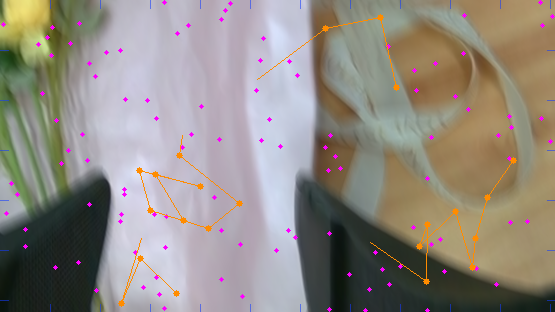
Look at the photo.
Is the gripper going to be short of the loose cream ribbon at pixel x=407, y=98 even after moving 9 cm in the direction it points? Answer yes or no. yes
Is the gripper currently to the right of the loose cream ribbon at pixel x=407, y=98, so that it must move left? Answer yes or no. no
